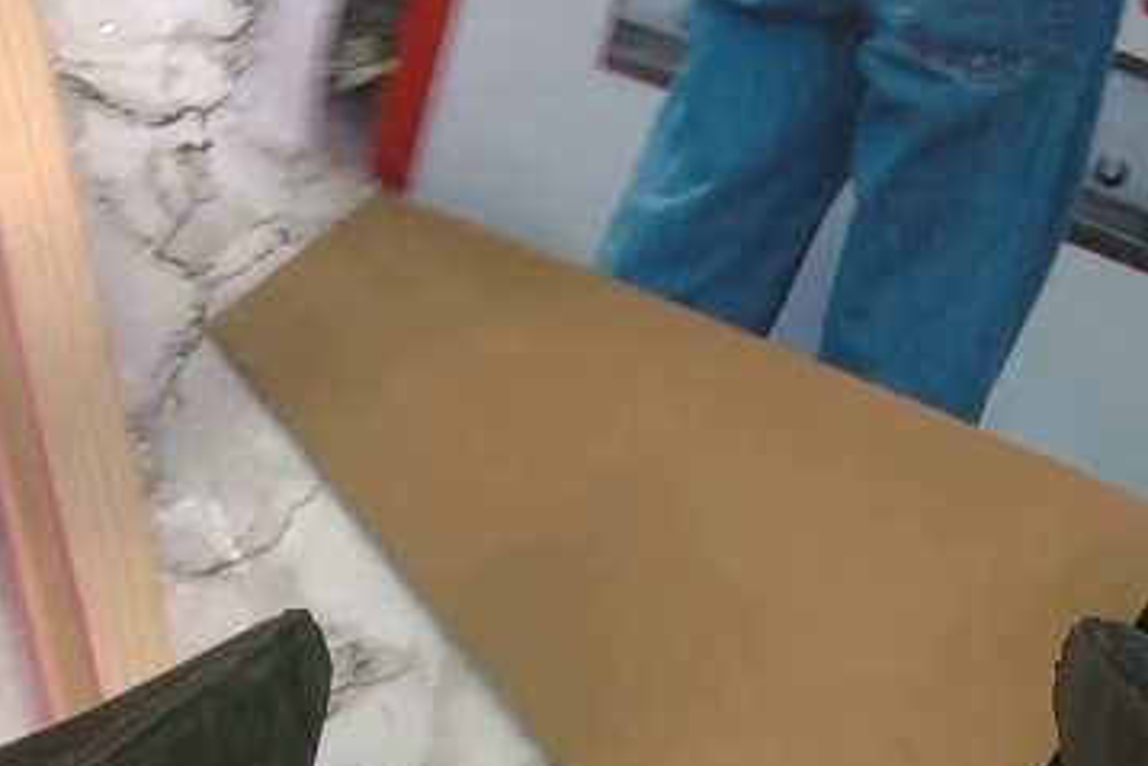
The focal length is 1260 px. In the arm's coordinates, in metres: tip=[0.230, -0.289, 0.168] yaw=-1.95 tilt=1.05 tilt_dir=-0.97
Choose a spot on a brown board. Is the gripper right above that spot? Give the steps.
Brown board: pixel (751, 584)
Spot straight below the gripper: (205, 550)
Error right in the image ≈ 0.150 m
Error up in the image ≈ -0.021 m
Image right, in the arm's axes = (cos(yaw), sin(yaw)) = (cos(-1.95), sin(-1.95)) = (-0.370, -0.929)
Image up, in the arm's axes = (-sin(yaw), cos(yaw)) = (0.929, -0.370)
Move = error right × image right + error up × image up = 0.150 × (-0.370, -0.929) + (-0.021) × (0.929, -0.370) = (-0.075, -0.132) m
New position = tip + move = (0.230, -0.289) + (-0.075, -0.132) = (0.155, -0.421) m
Length of the move = √((-0.075)² + (-0.132)²) = 0.152 m
Lined up (within 0.02 m)? 0.152 ≥ 0.02, so no
